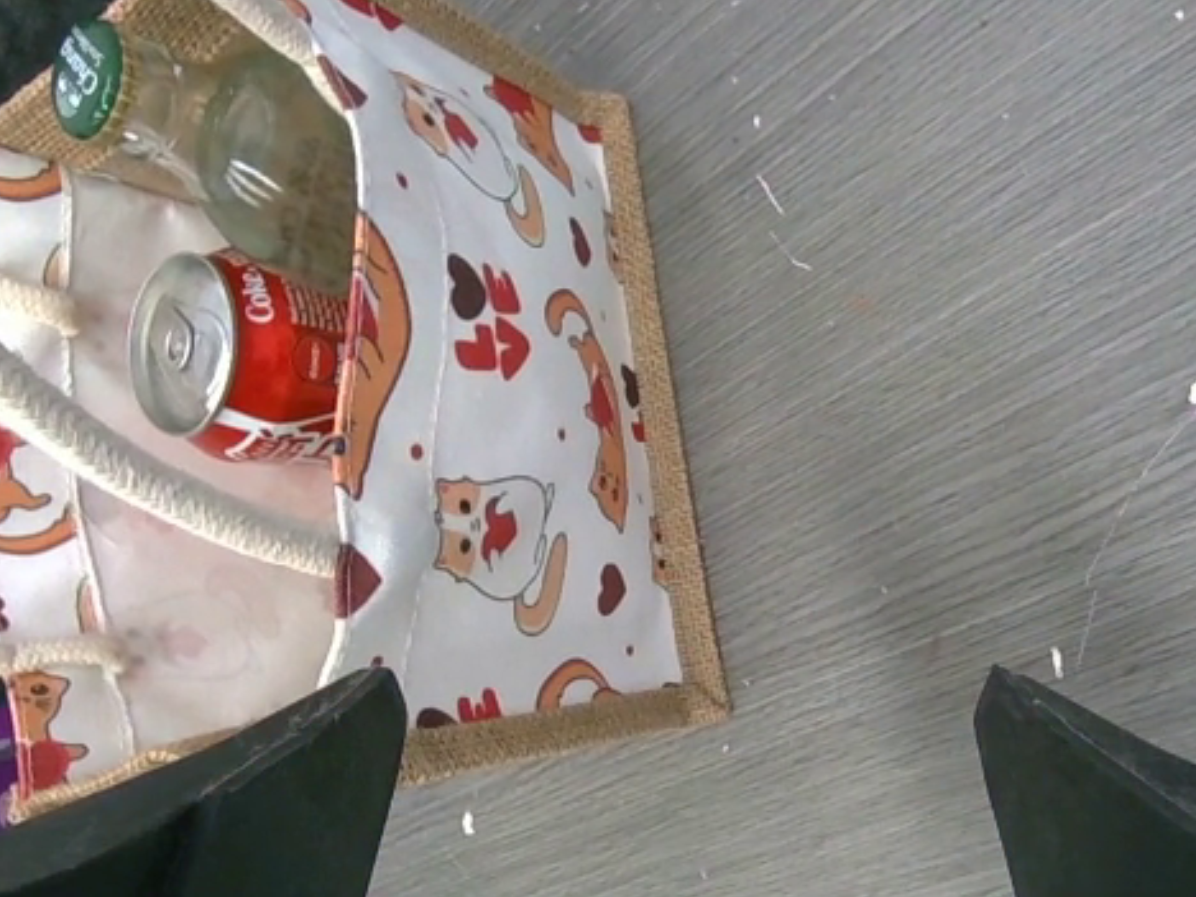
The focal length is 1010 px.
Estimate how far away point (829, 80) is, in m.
0.309
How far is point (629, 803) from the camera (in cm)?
34.9
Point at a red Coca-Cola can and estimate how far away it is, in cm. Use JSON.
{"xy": [236, 346], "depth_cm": 28.3}
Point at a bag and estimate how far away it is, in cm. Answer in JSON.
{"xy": [172, 591], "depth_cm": 31.8}
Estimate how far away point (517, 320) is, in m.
0.258
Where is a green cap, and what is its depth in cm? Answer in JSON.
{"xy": [88, 72], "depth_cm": 22.1}
